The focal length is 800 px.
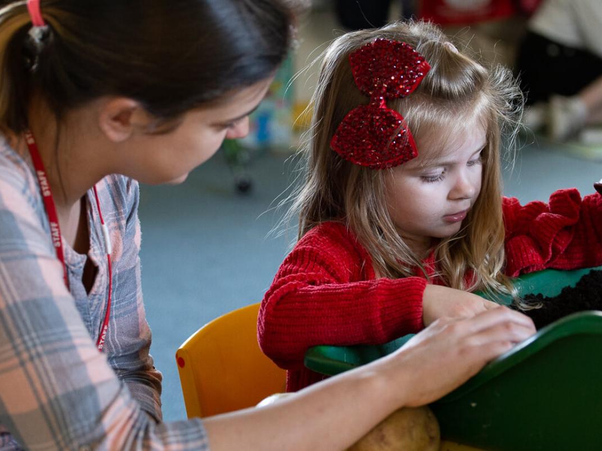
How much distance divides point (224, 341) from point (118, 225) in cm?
22

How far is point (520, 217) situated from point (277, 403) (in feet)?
1.94

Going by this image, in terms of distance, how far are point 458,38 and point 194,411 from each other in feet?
2.14

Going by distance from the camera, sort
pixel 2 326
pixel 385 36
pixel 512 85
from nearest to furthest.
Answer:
pixel 2 326 < pixel 385 36 < pixel 512 85

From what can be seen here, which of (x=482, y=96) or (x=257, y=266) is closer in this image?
(x=482, y=96)

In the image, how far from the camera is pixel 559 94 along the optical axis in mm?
3617

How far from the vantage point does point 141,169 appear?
759mm

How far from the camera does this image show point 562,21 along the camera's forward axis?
3500mm

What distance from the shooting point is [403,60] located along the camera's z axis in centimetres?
95

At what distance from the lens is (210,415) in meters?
1.05

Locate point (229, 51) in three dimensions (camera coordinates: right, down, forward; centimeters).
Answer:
(-6, -15, 68)

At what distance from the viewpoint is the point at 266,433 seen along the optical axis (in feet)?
2.06

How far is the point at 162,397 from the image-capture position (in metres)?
1.79

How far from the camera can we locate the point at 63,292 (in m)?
0.65

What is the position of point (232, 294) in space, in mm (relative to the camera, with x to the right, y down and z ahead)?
(-196, 197, 2272)

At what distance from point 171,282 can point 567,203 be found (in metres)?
1.51

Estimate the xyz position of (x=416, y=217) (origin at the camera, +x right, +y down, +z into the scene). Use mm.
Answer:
(145, -10, 1000)

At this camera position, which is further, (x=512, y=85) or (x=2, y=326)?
(x=512, y=85)

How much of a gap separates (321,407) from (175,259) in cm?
195

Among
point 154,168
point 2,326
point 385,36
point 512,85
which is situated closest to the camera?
point 2,326

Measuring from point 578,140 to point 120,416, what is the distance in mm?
3305

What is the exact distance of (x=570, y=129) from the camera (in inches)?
140
